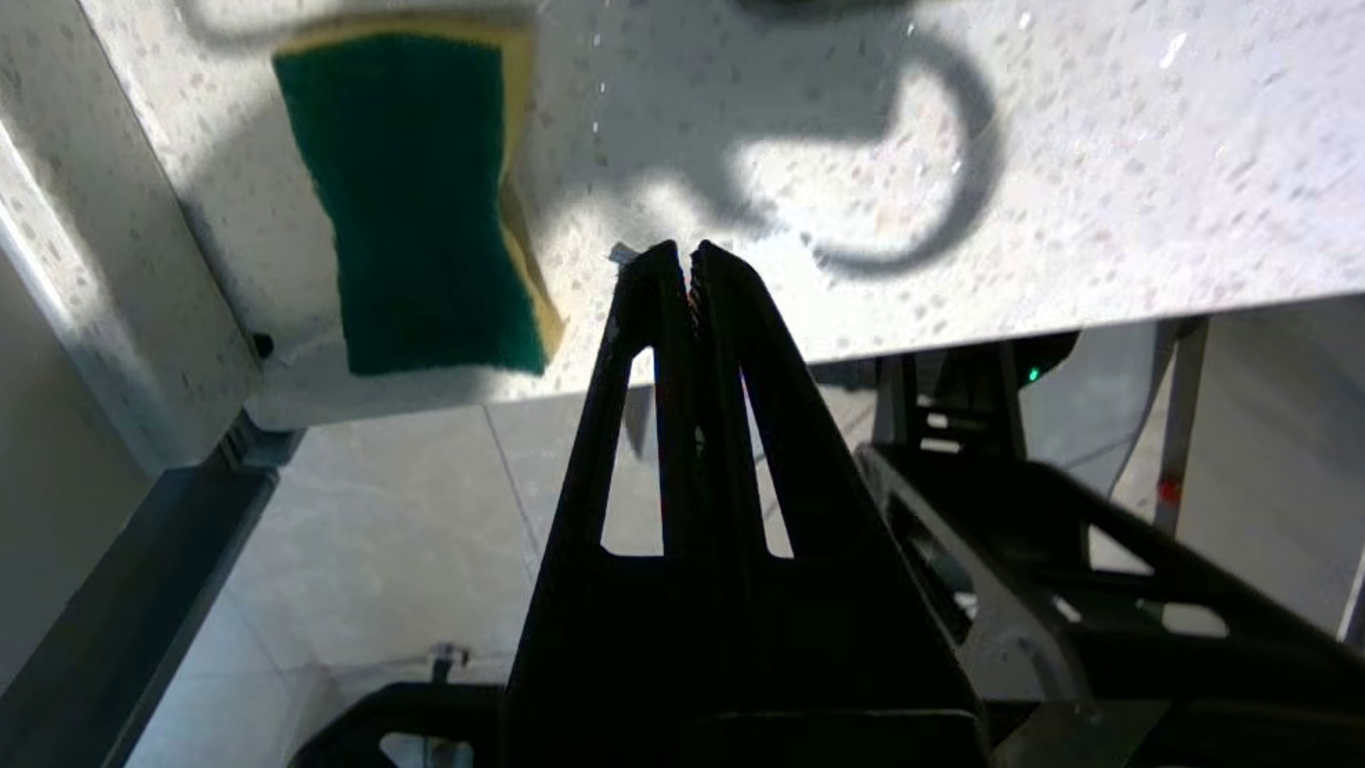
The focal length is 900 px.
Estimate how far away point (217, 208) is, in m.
0.260
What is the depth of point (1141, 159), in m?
0.233
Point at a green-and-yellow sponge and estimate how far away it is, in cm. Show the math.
Pixel: (423, 195)
Endpoints: (399, 11), (435, 369)
Apparent size = √((435 - 399)² + (369 - 11)²) = 360 px
Physical size ≈ 9.7 cm
Depth = focal length × physical size / apparent size = 900 × 9.7 / 360 = 24.2 cm
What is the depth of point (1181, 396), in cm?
116.9
